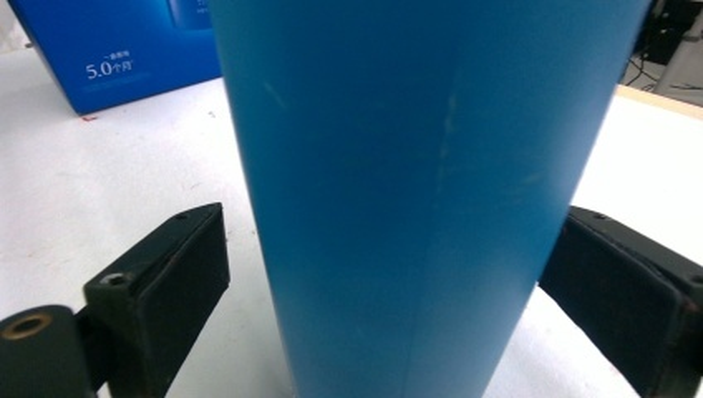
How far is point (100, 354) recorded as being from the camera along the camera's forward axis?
58mm

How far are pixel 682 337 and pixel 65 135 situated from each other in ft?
1.120

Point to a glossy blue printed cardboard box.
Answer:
(116, 50)

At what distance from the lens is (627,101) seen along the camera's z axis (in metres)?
0.304

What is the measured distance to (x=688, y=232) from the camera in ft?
0.617

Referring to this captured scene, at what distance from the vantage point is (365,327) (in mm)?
71

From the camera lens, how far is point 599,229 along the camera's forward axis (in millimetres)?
79

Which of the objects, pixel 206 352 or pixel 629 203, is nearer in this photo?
pixel 206 352

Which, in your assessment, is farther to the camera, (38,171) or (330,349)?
(38,171)

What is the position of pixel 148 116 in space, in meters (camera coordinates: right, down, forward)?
(-0.161, -0.065, 0.285)

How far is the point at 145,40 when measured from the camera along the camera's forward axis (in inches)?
11.29

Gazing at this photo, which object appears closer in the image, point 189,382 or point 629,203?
point 189,382

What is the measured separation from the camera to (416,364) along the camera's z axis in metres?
0.067

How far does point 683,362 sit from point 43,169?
0.309 m

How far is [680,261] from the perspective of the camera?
0.068 m

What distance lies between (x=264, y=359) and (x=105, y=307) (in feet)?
0.299

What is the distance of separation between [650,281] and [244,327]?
5.29 inches

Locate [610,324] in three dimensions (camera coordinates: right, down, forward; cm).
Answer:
(5.5, 2.7, 7.5)

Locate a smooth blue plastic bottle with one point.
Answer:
(423,181)
